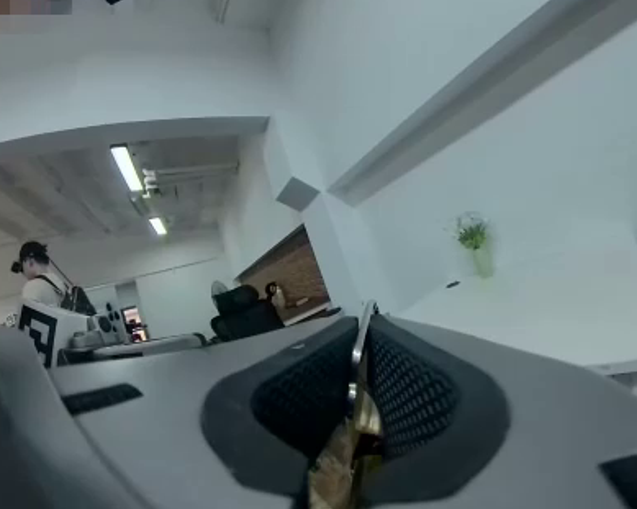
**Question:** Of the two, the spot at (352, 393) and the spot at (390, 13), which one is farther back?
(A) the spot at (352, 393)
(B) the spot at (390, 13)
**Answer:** B

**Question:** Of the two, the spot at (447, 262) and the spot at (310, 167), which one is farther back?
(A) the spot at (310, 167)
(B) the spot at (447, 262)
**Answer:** A

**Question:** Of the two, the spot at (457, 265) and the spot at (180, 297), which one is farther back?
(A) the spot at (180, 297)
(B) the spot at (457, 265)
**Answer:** A

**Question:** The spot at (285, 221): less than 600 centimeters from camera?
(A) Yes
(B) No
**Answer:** A

